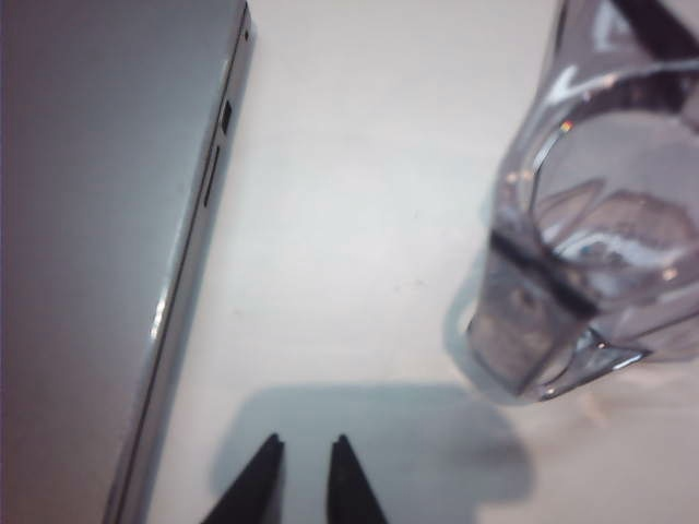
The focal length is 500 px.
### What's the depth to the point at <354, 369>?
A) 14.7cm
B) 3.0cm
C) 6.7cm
A

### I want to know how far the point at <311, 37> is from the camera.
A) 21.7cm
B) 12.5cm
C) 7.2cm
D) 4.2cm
A

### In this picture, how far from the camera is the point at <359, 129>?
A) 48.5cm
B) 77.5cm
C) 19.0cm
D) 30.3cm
C

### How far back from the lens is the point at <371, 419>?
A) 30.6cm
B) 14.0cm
B

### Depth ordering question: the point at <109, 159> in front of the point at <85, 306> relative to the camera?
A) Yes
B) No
B

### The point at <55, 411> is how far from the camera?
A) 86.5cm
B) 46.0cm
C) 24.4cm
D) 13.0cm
D

